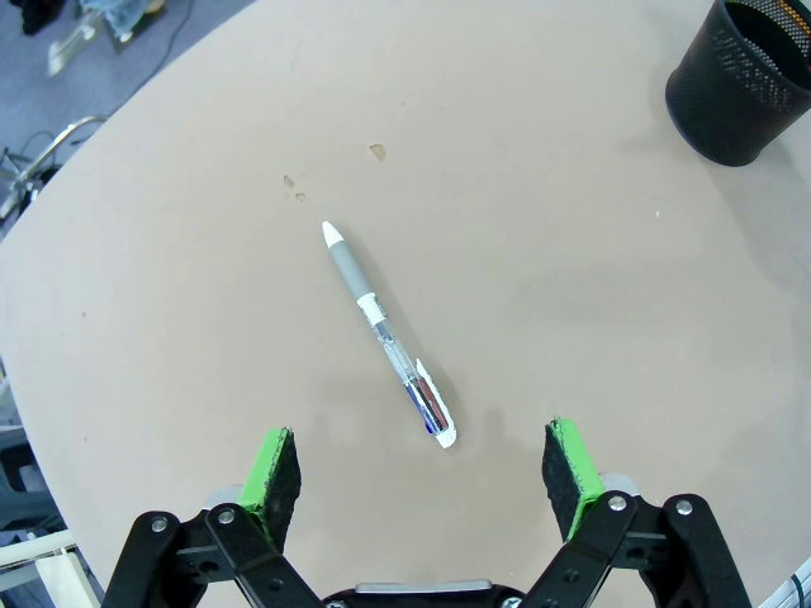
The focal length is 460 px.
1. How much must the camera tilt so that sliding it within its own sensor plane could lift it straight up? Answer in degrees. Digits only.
79
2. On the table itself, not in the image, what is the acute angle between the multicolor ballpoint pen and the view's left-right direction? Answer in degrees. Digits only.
60
